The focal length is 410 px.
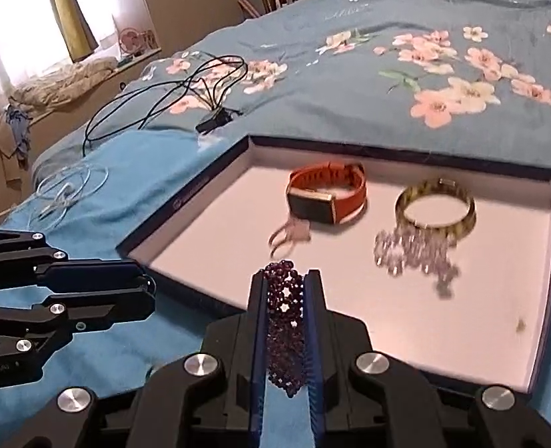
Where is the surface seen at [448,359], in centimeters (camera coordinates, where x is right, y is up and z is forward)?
(9.5, -7.7, 20.4)

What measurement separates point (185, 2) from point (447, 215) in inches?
105.35

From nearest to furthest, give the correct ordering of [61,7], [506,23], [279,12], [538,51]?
1. [538,51]
2. [506,23]
3. [279,12]
4. [61,7]

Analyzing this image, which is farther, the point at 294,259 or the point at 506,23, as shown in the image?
the point at 506,23

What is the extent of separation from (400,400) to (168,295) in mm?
250

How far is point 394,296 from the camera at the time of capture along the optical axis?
0.815ft

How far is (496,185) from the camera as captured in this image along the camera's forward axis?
0.929 feet

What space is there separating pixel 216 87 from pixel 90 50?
1822 mm

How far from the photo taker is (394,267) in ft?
0.876

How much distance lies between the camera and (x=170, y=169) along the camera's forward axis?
442mm

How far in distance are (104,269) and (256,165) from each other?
0.236m

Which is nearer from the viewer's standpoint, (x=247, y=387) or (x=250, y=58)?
(x=247, y=387)

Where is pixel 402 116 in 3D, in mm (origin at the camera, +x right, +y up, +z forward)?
(175, 146, 532)

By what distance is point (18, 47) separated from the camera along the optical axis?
1.959m

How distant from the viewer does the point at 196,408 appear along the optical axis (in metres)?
0.070

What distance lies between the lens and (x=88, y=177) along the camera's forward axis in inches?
19.51

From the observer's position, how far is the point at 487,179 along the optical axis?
0.287 meters

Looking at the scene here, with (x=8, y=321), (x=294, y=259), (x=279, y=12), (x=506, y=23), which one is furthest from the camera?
(x=279, y=12)

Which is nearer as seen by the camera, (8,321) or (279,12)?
(8,321)

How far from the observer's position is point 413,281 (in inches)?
9.96

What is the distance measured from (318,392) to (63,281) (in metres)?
0.176

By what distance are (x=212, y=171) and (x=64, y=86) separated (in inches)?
80.95

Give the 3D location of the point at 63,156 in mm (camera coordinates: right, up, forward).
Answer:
(-556, 167, 961)
